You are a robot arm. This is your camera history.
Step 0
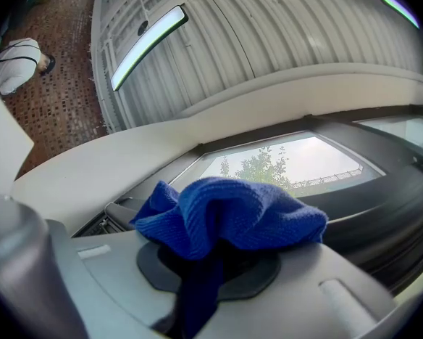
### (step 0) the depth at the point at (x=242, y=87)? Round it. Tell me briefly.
The camera is 0.74 m from the point at (x=242, y=87).

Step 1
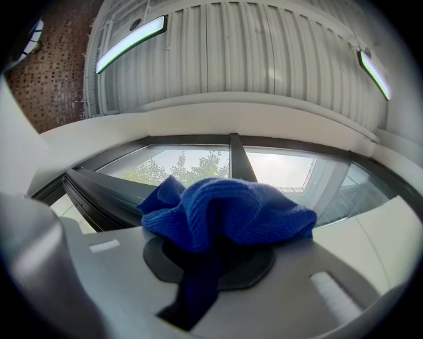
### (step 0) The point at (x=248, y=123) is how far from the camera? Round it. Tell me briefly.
Its depth is about 0.80 m.

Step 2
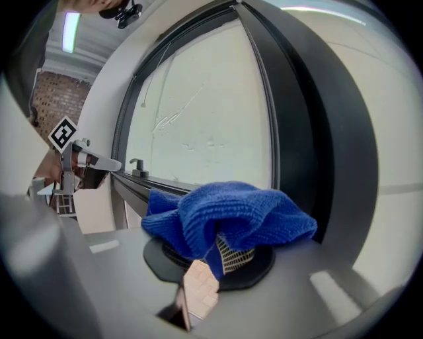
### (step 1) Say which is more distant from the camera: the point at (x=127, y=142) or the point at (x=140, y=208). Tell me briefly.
The point at (x=127, y=142) is the more distant one.

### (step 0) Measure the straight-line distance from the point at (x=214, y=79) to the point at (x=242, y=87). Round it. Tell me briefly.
roughly 0.39 m

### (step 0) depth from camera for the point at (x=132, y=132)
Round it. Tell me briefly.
Approximately 0.48 m.

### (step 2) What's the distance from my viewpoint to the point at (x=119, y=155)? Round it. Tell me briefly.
Its depth is about 0.52 m.

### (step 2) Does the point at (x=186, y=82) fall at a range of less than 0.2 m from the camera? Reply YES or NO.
NO

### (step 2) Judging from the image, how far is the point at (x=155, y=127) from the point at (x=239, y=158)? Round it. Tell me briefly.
0.35 m

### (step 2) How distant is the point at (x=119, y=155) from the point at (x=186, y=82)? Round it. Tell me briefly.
Roughly 0.61 m in a straight line.

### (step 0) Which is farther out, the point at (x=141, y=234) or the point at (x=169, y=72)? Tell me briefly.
The point at (x=169, y=72) is the farther one.

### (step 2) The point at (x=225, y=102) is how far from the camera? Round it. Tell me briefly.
Roughly 0.20 m from the viewpoint.

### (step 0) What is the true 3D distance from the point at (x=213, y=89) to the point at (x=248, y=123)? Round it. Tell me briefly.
Roughly 0.58 m in a straight line.

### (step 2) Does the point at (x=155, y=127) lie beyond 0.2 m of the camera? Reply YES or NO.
YES

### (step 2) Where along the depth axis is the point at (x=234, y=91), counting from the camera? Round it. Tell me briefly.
Roughly 0.19 m.

